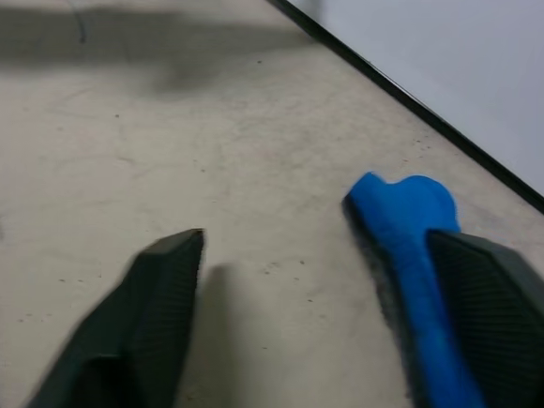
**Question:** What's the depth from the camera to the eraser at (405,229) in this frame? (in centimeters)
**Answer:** 10.9 centimeters

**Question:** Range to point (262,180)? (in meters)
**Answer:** 0.146 meters

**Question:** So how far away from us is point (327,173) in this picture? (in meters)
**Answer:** 0.153 meters

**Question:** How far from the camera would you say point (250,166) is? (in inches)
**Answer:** 5.9 inches

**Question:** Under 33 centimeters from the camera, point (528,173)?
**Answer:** Yes

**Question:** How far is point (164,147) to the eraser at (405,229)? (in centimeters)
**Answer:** 9.9 centimeters

